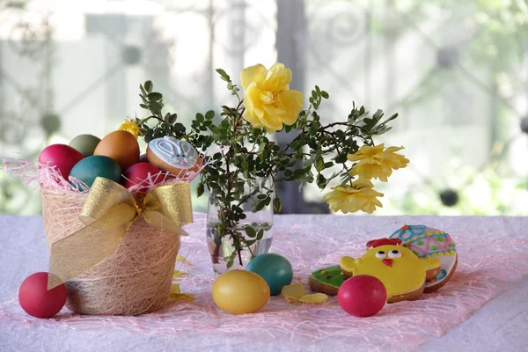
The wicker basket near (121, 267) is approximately 152 mm in width.
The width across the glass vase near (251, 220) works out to 80 mm.
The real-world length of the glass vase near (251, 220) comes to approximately 119 mm.
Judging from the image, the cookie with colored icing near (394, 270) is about 98 mm long.
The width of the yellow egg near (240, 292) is 56 mm.
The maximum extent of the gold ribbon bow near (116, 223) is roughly 153 mm.
